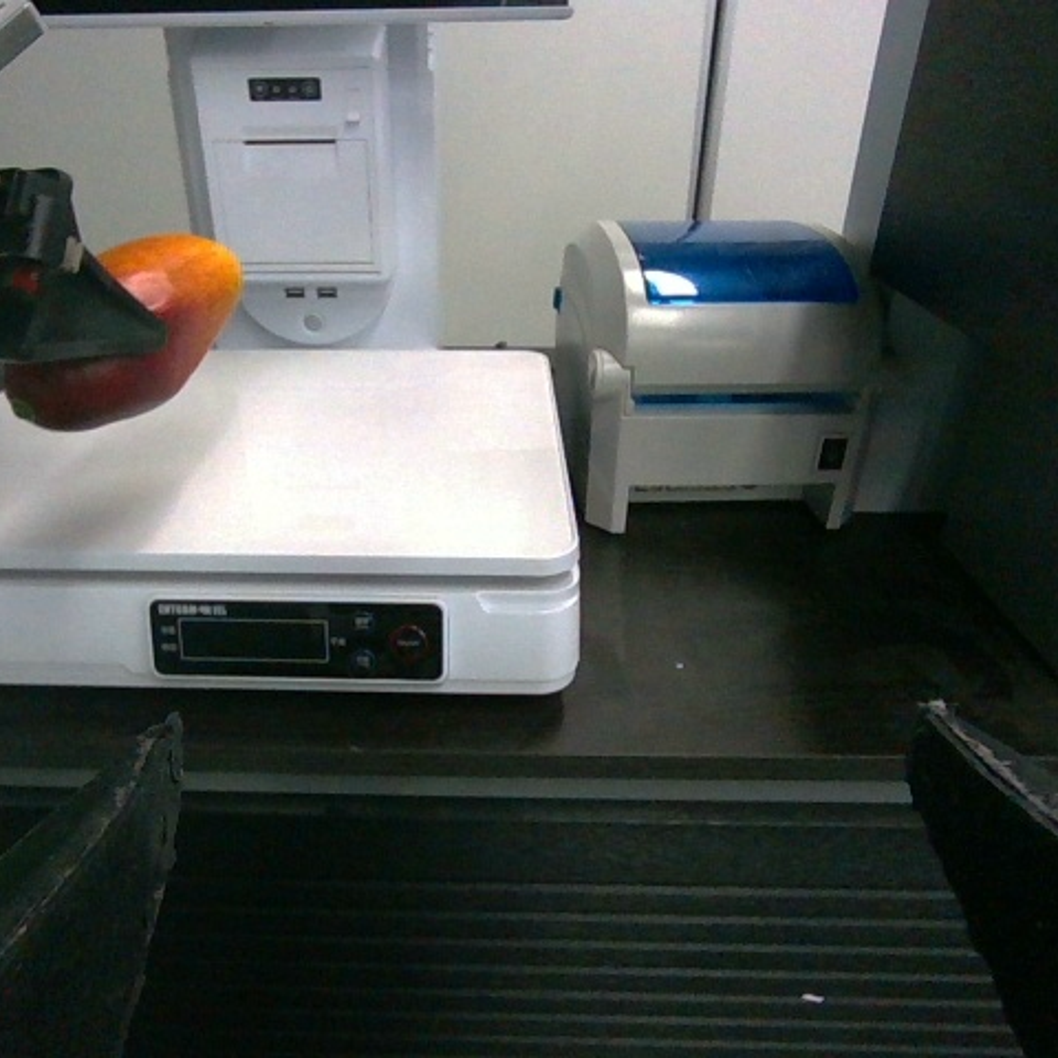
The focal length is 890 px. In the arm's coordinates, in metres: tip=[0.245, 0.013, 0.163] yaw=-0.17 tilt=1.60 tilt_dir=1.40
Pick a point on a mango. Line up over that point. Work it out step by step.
Mango: pixel (192, 292)
Where the gripper would land: below the picture
Offset right in the picture ~ -0.117 m
Offset up in the picture ~ 0.280 m
Picture right, in the arm's axes = (cos(yaw), sin(yaw)) = (cos(-0.17), sin(-0.17)) = (0.986, -0.169)
Picture up, in the arm's axes = (-sin(yaw), cos(yaw)) = (0.169, 0.986)
Move = offset right * picture right + offset up * picture up = -0.117 * (0.986, -0.169) + 0.280 * (0.169, 0.986) = (-0.068, 0.296) m
Goal = tip + move = (0.245, 0.013) + (-0.068, 0.296) = (0.177, 0.309) m
Length of the move = sqrt((-0.068)**2 + 0.296**2) = 0.304 m
Lined up already (within 0.02 m)? 0.304 >= 0.02, so no
